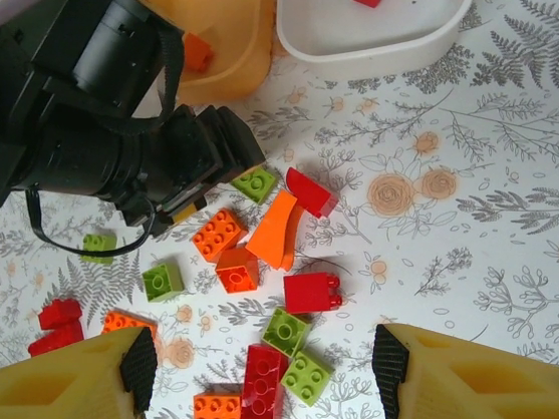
(1) If the red lego located at (309, 292) stays put, which way does the orange lego located at (224, 230) go to reach it, right or left?
Solution: right
(2) With fingers that open to 7 cm, is the green lego located at (307, 377) narrow enough for the gripper to close around it? True or false?
Solution: true
(3) Does the orange lego located at (224, 230) span more than 1 cm in width? True or false?
Solution: true
(4) Up or down in the image: which way must the orange lego located at (224, 230) move to reach the green lego located at (307, 377)?
Solution: down
